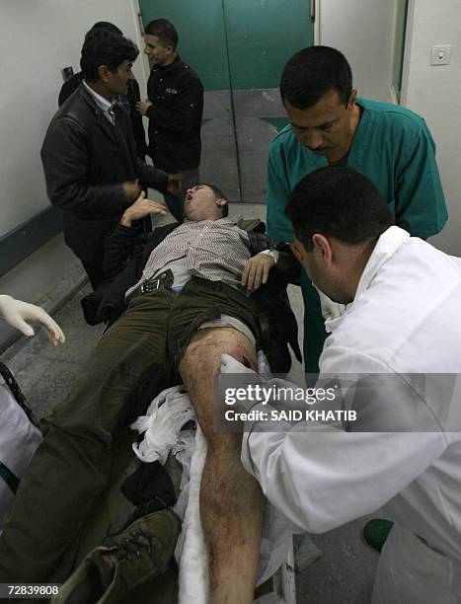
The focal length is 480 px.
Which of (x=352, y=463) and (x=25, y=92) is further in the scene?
(x=25, y=92)

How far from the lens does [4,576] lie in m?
1.15

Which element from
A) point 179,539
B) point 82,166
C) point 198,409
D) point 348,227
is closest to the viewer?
point 348,227

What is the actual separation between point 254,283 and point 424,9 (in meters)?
1.63

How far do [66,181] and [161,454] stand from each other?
138cm

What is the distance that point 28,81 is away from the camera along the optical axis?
111 inches

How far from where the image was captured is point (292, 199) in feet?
3.67

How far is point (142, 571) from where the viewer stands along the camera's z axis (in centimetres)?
112

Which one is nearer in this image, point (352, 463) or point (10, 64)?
point (352, 463)

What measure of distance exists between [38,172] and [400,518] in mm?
2800

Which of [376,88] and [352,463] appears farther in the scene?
[376,88]

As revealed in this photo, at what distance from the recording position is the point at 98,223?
2.47 m

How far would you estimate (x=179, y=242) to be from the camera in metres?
2.21

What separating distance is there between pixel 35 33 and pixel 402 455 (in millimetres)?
3120

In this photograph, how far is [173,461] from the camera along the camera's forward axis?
1446mm

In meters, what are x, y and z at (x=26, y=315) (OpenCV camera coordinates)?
(-0.73, 0.05, 1.69)

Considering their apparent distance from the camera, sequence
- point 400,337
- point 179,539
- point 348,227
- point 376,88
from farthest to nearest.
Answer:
point 376,88 > point 179,539 > point 348,227 > point 400,337

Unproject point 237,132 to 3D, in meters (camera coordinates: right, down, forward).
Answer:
(0.06, -1.43, 4.02)

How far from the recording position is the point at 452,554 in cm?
102

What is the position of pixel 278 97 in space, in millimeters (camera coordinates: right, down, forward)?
(381, -1614, 3750)

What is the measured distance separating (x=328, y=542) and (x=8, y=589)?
104 cm

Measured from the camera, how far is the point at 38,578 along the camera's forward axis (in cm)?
118

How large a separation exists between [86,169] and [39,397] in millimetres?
1155
